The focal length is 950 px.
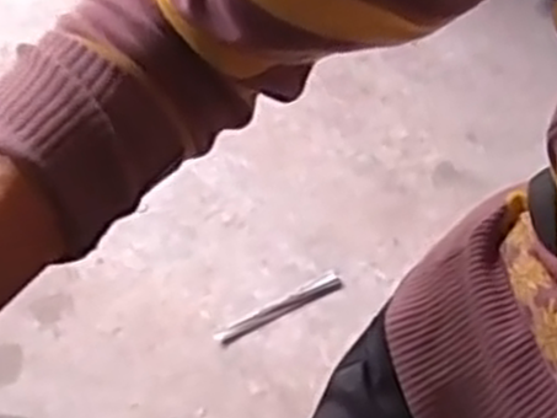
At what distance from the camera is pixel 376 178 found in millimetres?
1291

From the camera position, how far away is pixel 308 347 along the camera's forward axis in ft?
3.73

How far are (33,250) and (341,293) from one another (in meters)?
0.84

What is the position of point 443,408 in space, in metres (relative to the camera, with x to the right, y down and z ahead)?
(0.079, 0.096, 0.447)

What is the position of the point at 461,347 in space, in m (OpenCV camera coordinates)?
(0.086, 0.065, 0.436)

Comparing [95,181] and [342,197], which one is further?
[342,197]

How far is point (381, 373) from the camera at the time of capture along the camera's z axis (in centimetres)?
48.6

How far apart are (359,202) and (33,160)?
37.26 inches

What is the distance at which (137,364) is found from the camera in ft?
3.77

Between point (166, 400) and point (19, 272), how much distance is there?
797mm

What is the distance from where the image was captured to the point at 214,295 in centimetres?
122.1

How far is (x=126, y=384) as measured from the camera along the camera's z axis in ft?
3.73

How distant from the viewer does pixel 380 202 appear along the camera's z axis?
1.27 meters

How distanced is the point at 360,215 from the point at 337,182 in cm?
5.9

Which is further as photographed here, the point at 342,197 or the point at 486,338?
the point at 342,197

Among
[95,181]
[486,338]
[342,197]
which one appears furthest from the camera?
[342,197]

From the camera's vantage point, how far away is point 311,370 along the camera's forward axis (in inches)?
43.91

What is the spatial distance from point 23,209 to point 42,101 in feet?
0.14

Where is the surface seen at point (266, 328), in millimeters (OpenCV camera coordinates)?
(-14, 144, 1150)

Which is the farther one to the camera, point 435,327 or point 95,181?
point 435,327

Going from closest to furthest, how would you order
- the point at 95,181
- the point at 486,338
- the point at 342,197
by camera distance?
1. the point at 95,181
2. the point at 486,338
3. the point at 342,197

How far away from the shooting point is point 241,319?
1.17m

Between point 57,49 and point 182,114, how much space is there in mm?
55
